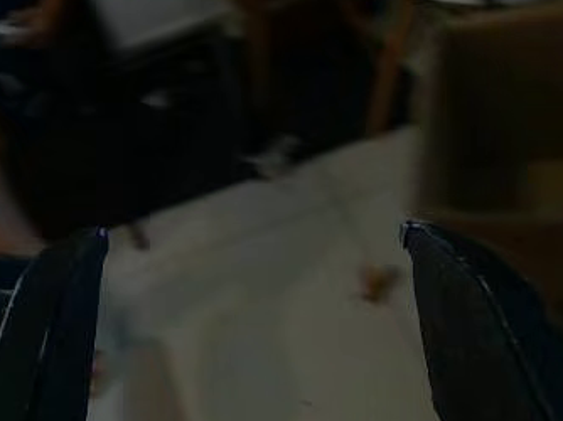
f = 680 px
Operator: Would you say the spot at (36,327) or the spot at (201,393) is farther from the camera?
Robot: spot at (201,393)
Operator: Distance of the spot at (516,381) from the lens, in cm? Just the number.
Robot: 8.0
Operator: how far away is the spot at (27,388) from the camera in this shot
Use cm. Just the number.
Robot: 7.0
Operator: Please tell me the depth of the spot at (494,268) as seen from the camera. Use cm. Just the number.
Robot: 9.4
Operator: Checking: how far is the spot at (526,359) from my camera right now, in cm? Just the number.
Robot: 7.9
Operator: What's the z-distance of the spot at (80,366) from the camera, in cm? Just the number.
Robot: 9.3
Operator: What's the straight distance from the spot at (27,388) over to the spot at (526,359), in cm? Just the number.
Robot: 5.4
